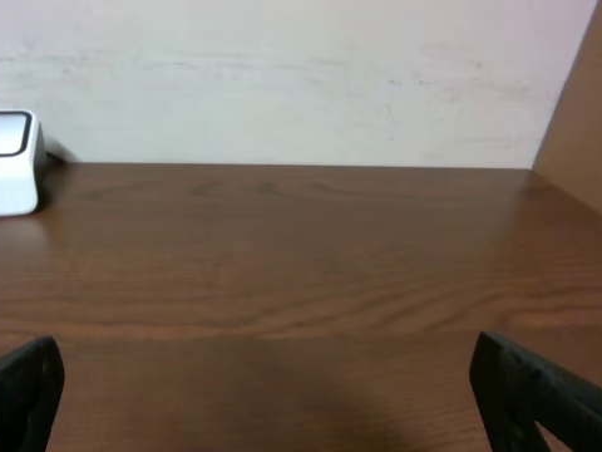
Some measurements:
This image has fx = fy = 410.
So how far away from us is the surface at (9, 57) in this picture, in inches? 18.6 in.
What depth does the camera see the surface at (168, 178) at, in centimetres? 54.3 cm.
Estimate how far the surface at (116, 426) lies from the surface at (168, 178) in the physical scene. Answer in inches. 14.4 in.
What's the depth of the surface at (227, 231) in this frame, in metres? 0.444 m.
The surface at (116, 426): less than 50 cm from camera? Yes.
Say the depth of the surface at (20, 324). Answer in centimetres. 29.5 cm.
